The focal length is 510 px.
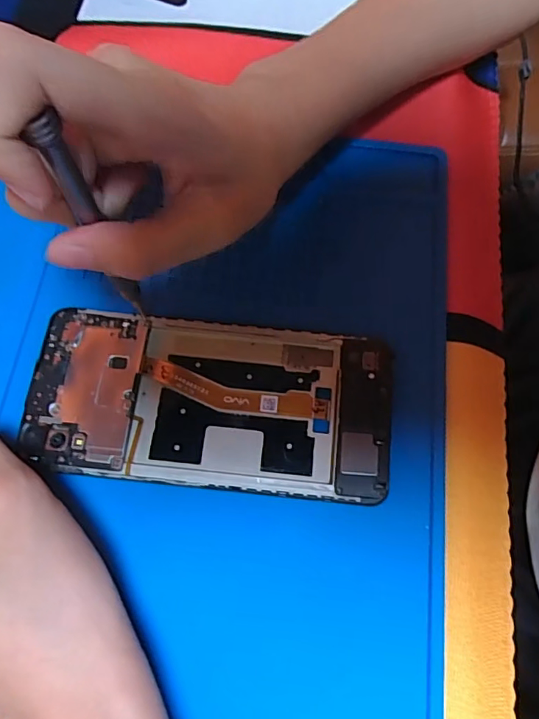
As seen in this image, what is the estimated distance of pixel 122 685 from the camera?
0.477ft

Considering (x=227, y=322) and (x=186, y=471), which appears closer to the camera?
(x=186, y=471)

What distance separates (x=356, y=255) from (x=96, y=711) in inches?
7.84

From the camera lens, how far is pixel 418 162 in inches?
10.31

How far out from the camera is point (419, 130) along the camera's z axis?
269mm

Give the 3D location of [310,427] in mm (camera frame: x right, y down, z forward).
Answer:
(17, 28, 211)

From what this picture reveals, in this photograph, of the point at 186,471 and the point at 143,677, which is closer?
the point at 143,677

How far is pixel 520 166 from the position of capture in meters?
0.67

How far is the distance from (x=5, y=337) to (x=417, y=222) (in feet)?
0.65

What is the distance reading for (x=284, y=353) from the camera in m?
0.22

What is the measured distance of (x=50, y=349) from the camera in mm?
219

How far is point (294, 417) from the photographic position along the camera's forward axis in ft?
0.70

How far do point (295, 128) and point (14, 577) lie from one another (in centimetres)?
19.2

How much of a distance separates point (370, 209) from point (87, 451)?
17.1cm

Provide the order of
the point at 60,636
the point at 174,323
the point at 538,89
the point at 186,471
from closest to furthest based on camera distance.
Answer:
1. the point at 60,636
2. the point at 186,471
3. the point at 174,323
4. the point at 538,89

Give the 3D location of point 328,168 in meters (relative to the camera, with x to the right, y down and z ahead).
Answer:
(0.030, -0.098, 0.260)

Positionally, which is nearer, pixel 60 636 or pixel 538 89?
pixel 60 636

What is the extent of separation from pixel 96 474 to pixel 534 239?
1.743 ft

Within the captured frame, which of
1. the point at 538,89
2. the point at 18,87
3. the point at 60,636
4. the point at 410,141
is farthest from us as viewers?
the point at 538,89

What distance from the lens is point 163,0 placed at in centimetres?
30.5

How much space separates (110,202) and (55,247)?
0.03 m

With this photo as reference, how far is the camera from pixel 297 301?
235mm

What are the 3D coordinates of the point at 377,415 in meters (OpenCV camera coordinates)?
(0.045, 0.023, 0.209)
